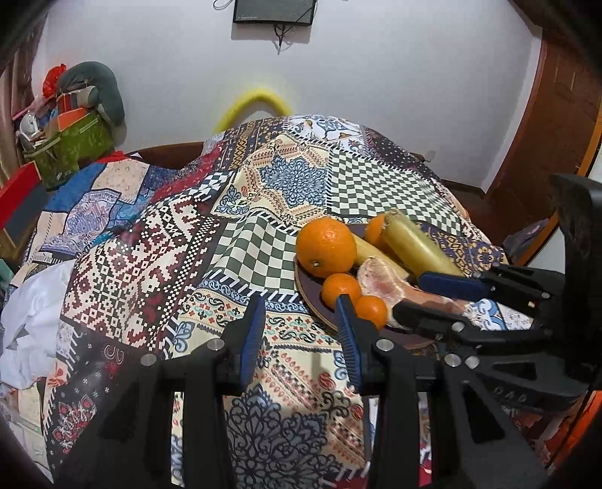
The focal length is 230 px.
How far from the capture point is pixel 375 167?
455mm

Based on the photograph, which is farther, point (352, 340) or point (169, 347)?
point (169, 347)

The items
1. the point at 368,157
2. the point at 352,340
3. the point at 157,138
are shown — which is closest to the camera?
the point at 352,340

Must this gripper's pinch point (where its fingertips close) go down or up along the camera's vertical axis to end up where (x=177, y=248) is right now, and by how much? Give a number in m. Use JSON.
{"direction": "up", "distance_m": 0.028}

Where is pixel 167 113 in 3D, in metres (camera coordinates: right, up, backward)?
(-0.795, 0.761, -1.043)

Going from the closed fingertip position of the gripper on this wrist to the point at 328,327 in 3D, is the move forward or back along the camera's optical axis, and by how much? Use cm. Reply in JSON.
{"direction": "forward", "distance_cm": 7.1}

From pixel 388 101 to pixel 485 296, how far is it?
1454 mm

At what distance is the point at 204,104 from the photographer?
3.481ft

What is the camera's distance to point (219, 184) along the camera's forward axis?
31.0 cm

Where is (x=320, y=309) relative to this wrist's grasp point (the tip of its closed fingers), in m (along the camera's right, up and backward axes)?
(0.016, -0.024, -0.068)

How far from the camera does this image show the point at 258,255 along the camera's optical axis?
0.803 feet

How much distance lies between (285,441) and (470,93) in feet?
6.474

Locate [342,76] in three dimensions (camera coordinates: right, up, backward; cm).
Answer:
(22.8, 93.9, -104.8)

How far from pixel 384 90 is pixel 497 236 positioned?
1.432 meters

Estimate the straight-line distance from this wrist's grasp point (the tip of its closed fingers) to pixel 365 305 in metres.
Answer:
0.076

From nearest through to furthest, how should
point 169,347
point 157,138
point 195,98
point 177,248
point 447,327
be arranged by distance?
point 447,327, point 169,347, point 177,248, point 195,98, point 157,138

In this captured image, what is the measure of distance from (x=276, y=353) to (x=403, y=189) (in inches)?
15.21

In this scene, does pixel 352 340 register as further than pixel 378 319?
No

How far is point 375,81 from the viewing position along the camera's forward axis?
1075mm

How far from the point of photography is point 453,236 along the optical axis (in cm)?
33.2

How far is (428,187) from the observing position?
1.539 ft

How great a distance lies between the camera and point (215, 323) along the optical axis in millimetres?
171

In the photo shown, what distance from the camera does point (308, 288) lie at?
21.9 centimetres

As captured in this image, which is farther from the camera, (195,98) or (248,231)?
(195,98)

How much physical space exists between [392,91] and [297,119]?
1.055m

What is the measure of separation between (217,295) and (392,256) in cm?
17.8

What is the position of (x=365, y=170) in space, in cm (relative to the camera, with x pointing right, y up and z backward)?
(12.9, 14.6, -44.1)
